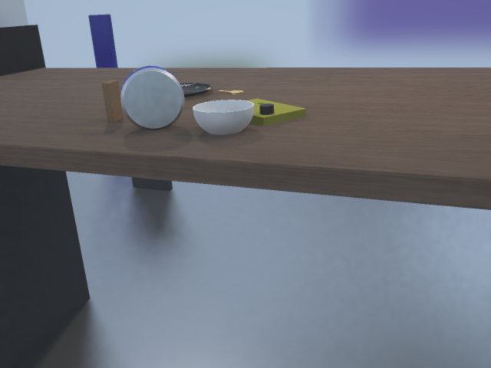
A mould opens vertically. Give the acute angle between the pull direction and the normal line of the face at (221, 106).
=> 82°
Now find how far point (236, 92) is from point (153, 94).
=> 28 centimetres
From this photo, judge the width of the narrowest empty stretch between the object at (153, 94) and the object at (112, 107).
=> 5 centimetres
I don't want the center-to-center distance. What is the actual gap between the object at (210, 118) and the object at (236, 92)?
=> 22 centimetres
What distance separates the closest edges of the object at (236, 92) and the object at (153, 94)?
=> 22 centimetres
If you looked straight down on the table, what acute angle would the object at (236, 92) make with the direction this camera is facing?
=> 65°
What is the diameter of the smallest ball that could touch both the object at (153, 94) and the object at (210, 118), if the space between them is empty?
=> 2 centimetres
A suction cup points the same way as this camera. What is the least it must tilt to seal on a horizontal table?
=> 69°
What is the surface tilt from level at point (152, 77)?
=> 90°
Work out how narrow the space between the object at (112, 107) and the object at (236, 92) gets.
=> 23 centimetres
